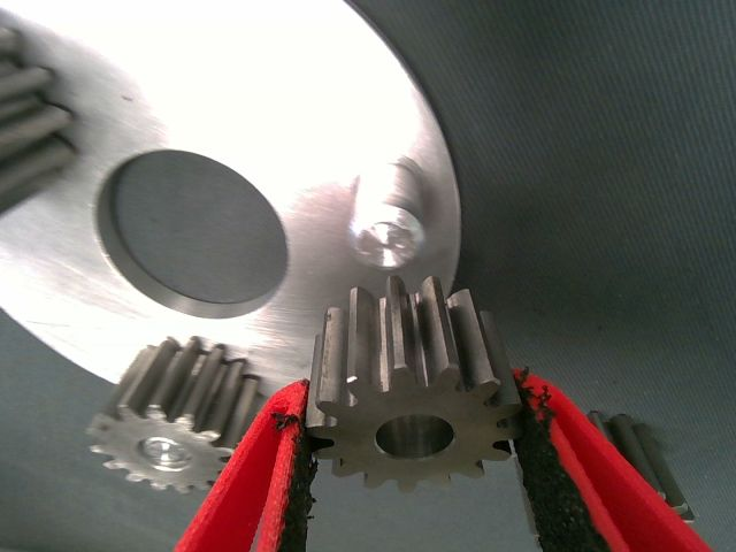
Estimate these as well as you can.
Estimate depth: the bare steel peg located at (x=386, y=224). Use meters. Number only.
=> 0.082
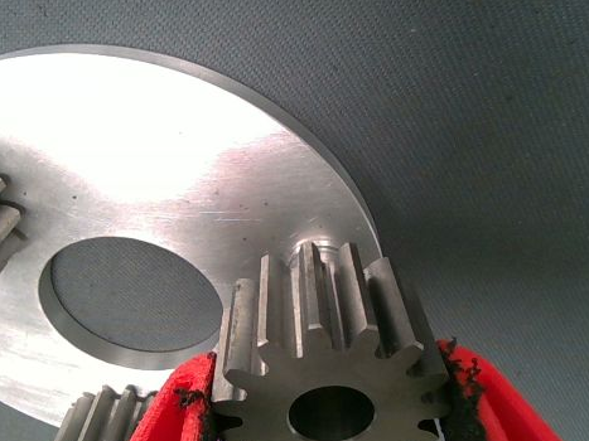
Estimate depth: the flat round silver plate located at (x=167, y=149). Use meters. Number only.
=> 0.105
